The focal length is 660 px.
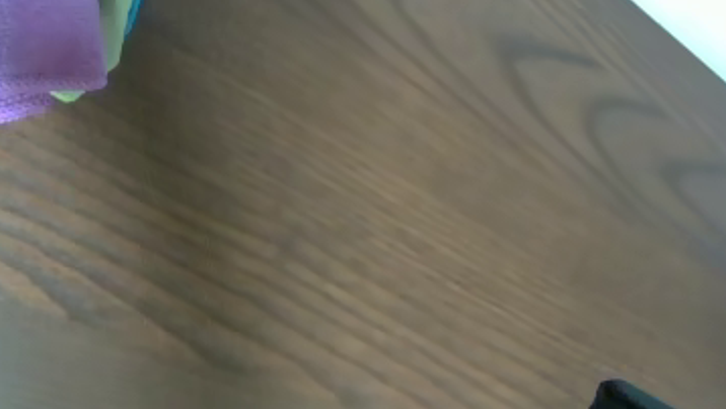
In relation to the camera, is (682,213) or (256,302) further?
(682,213)

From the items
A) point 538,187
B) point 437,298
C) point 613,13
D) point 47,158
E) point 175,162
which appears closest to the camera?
point 47,158

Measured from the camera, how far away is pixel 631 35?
0.532m

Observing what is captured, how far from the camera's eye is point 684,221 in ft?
1.873

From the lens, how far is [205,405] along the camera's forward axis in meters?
0.331

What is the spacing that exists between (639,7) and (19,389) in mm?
511

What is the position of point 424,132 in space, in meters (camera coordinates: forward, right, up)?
(0.413, 0.036, 0.045)

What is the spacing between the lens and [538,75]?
472 millimetres

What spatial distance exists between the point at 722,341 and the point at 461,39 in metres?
0.368

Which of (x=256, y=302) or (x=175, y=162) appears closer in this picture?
(x=175, y=162)

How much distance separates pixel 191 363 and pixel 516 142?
0.260 m

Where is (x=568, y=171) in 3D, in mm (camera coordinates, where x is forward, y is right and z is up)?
(490, 144, 24)

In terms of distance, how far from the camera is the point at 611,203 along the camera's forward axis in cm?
51.7

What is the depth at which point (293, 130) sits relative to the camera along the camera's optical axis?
0.359 m

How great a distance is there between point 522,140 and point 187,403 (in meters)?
0.278

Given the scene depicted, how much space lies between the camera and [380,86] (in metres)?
0.394

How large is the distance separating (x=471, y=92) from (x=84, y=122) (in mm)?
247

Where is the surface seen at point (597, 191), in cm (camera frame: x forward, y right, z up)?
(50.8, 16.8, 1.0)

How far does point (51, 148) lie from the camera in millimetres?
286

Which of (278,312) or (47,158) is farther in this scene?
(278,312)

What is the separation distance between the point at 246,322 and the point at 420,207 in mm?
132

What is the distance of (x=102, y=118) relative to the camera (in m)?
0.299

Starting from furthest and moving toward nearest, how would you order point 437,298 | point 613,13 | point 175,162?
1. point 613,13
2. point 437,298
3. point 175,162
